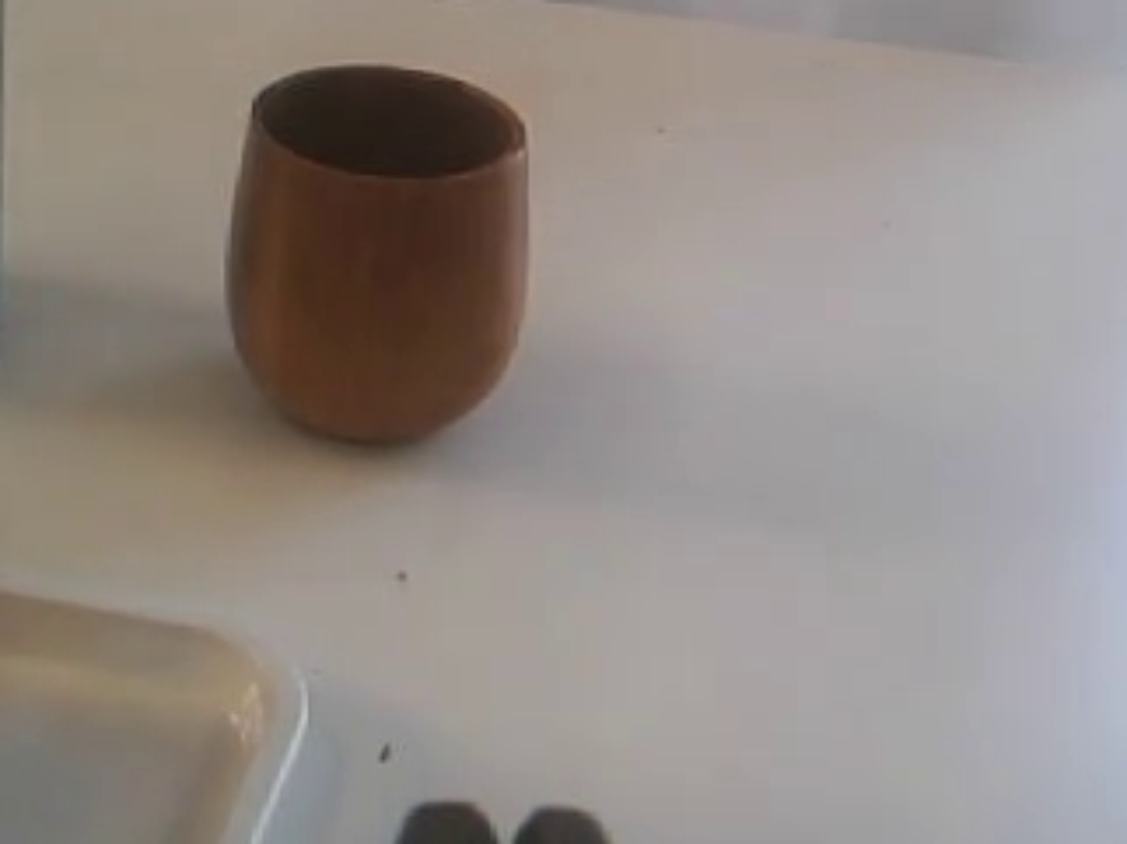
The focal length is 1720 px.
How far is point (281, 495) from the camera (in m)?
0.423
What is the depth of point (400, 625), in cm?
38.5
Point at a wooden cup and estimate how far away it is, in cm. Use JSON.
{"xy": [379, 250], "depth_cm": 39.6}
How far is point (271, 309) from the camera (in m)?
0.414
